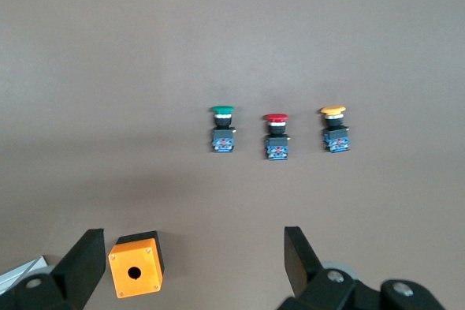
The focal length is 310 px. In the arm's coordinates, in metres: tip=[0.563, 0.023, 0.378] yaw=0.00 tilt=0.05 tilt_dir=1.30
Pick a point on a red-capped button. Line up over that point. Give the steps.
Red-capped button: pixel (274, 117)
Where the gripper would land: (203, 141)
Gap right in the image ≈ 0.122 m
Gap up in the image ≈ 0.043 m
Image right, in the arm's axes = (cos(yaw), sin(yaw)) = (cos(0.00), sin(0.00)) = (1.000, 0.000)
Image up, in the arm's axes = (-sin(yaw), cos(yaw)) = (0.000, 1.000)
Move = gap right · image right + gap up · image up = 0.122 · (1.000, 0.000) + 0.043 · (0.000, 1.000) = (0.122, 0.043) m
Goal = tip + move = (0.563, 0.023) + (0.122, 0.043) = (0.685, 0.066) m
Distance to move = √(0.122² + 0.043²) = 0.129 m
Already lined up (within 0.02 m)? 0.129 ≥ 0.02, so no
